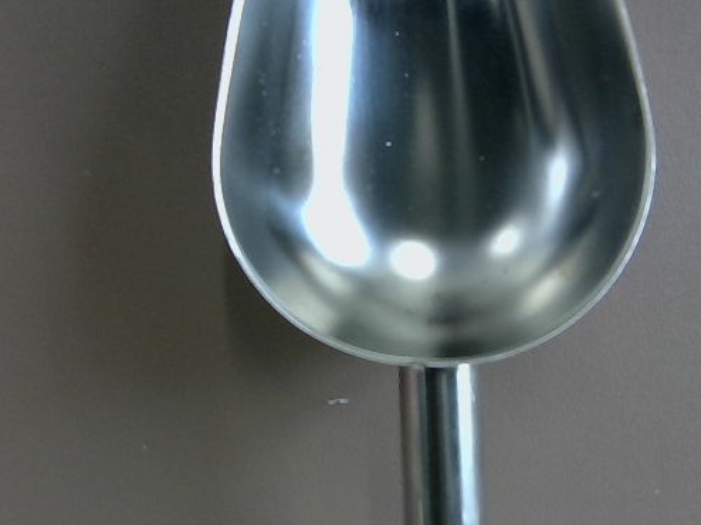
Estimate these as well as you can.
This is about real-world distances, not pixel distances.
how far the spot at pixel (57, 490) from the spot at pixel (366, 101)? 14.9 cm
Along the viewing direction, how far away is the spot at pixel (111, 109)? 19.5 cm
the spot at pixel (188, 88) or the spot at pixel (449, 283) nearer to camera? the spot at pixel (449, 283)
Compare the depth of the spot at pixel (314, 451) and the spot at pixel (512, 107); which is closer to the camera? the spot at pixel (512, 107)
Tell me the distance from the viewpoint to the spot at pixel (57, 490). 20.2 cm
